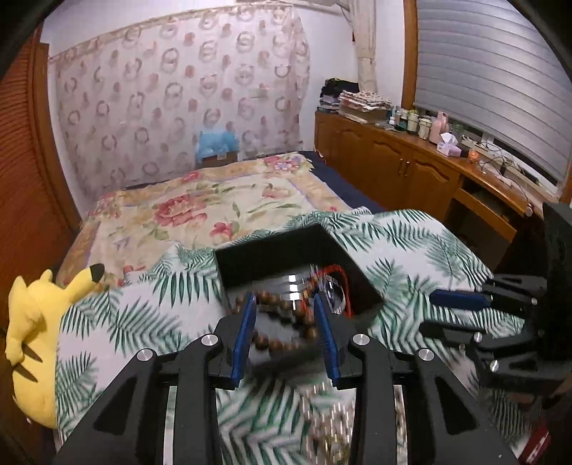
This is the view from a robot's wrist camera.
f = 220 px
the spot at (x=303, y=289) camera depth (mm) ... 238
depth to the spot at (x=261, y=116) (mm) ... 1741
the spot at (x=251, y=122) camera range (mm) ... 1757
